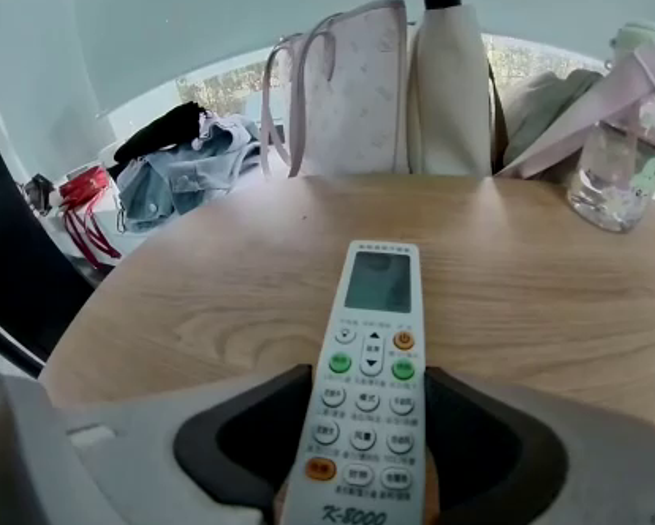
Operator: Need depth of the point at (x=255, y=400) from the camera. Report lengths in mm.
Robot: It's about 70mm away.
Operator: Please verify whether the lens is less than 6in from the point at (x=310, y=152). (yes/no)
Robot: no
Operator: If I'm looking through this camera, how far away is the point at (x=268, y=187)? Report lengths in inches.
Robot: The camera is 11.3in from the point at (x=268, y=187).
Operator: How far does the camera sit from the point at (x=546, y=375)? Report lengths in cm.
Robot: 8.2cm.
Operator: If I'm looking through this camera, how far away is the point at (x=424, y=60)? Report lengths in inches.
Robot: Around 6.7in.
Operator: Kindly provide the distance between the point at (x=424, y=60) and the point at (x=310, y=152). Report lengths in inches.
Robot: Approximately 7.2in.
